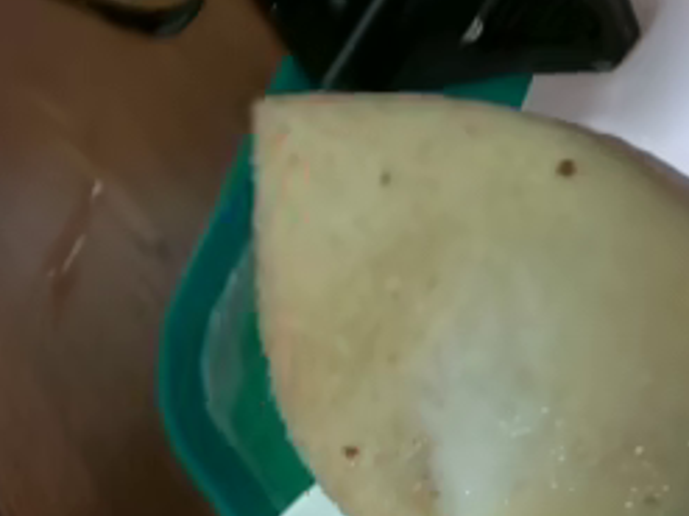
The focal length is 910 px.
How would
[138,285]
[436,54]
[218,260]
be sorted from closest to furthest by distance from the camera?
[436,54] < [218,260] < [138,285]

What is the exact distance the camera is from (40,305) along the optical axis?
47.2 centimetres

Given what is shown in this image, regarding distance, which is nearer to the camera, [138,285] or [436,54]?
[436,54]

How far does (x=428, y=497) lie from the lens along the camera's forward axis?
0.086 metres

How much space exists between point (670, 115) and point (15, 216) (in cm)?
36.7

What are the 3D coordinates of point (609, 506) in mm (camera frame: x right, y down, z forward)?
(26, 24, 84)

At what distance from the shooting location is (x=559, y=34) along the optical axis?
8.44 inches

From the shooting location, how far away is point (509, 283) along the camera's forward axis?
0.088 meters

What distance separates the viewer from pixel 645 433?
0.084m

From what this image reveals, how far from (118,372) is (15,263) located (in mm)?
111

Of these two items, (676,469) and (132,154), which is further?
(132,154)

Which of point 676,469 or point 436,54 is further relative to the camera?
point 436,54

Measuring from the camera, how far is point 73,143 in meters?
0.462

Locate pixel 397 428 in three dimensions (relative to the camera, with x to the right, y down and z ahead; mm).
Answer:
(5, 17, 88)

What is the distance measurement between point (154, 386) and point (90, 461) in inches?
2.32

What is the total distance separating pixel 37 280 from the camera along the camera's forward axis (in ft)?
1.564

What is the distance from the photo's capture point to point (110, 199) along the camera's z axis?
0.436 m

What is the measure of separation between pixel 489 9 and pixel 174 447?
9.14 inches

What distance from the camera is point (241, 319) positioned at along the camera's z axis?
0.364m

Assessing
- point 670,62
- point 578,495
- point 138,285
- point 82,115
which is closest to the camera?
point 578,495

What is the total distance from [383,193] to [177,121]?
0.326m

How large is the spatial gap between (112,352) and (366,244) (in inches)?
13.82

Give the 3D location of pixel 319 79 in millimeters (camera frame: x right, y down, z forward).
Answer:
(-4, -33, 173)
